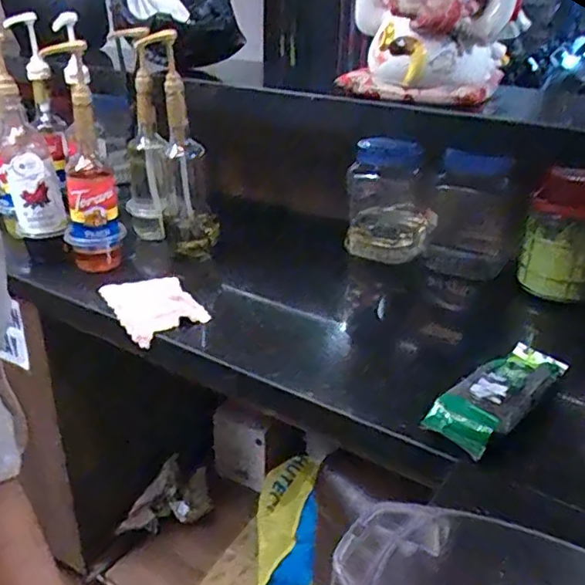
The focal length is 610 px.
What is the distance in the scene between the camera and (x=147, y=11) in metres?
1.14

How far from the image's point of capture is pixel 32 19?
3.830ft

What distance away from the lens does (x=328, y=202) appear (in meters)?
1.22

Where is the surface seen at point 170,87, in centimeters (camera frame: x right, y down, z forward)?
(-19.0, -32.0, 94.8)

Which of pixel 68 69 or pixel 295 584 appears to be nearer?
pixel 68 69

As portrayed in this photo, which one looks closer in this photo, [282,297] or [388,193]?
[388,193]

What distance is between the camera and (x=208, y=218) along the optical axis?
1.05m

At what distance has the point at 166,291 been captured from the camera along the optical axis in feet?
3.13

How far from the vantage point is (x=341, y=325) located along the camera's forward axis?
130.7cm

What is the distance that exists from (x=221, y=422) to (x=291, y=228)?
54.6cm

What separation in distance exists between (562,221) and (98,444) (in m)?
1.16

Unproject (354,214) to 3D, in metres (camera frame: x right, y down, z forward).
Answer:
(0.117, -0.148, 1.147)

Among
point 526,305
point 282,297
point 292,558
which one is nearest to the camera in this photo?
point 526,305

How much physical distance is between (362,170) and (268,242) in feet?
1.26

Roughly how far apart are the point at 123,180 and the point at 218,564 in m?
0.85

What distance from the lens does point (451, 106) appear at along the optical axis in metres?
0.80

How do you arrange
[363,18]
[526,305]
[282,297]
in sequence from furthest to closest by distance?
[282,297], [526,305], [363,18]

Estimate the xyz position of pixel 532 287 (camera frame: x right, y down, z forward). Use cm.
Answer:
(40.8, -0.9, 102.9)

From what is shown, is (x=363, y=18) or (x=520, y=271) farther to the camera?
(x=520, y=271)

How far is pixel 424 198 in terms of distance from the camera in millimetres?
1057

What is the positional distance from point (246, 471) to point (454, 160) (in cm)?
96.1

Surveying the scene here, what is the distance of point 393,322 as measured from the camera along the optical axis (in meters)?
1.19

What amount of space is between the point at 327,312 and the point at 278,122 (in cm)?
41.7
